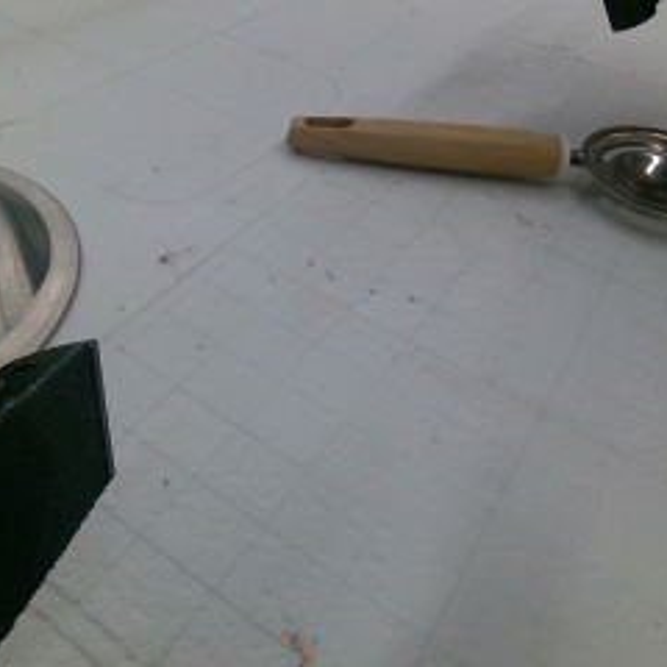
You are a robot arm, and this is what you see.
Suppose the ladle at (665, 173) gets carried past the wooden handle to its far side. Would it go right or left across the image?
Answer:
Left.
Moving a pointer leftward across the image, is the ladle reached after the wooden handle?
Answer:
No.
